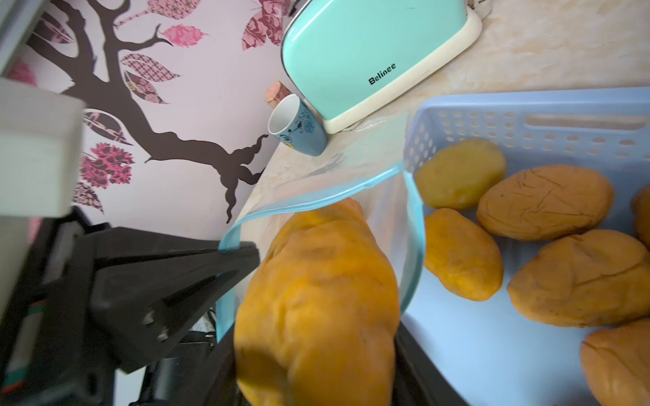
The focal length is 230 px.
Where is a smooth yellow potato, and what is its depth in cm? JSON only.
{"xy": [317, 322], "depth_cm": 6.4}
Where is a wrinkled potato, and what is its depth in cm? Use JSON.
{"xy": [583, 285], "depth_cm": 15.7}
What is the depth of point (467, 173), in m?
0.236
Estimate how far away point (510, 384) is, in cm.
19.7
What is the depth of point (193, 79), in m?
0.488
